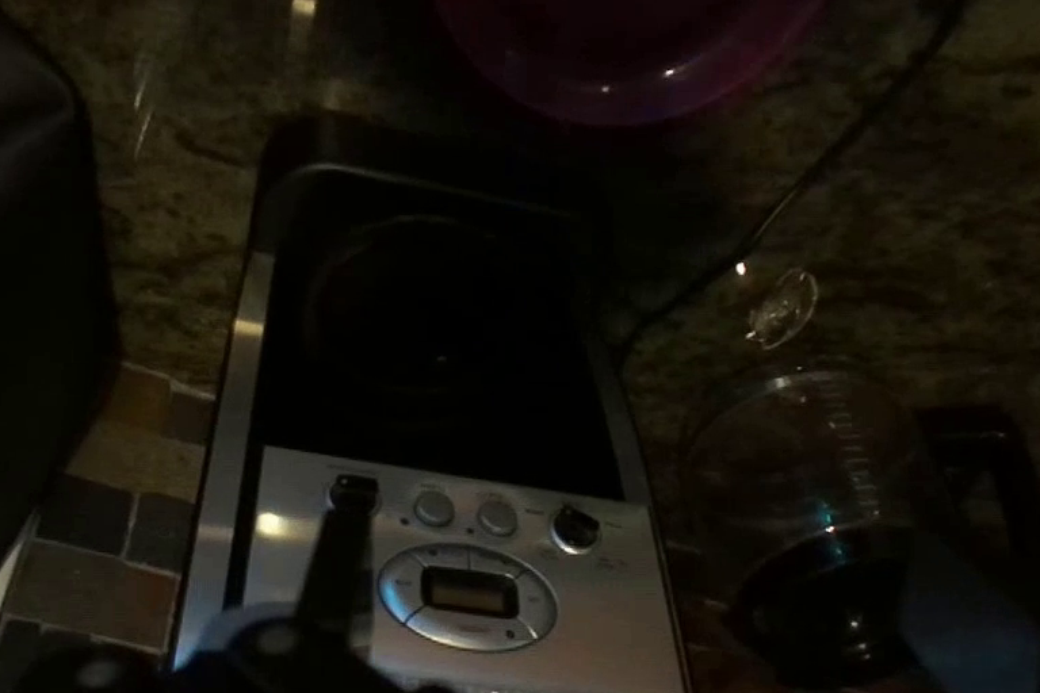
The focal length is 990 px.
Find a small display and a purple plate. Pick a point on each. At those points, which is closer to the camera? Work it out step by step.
Small display: at (469, 592), depth ≈ 34.6 cm
Purple plate: at (637, 46), depth ≈ 49.3 cm
Comparison: 34.6 < 49.3
Closer: small display
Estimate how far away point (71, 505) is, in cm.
55.9
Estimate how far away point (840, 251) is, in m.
0.602
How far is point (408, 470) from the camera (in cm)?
38.0
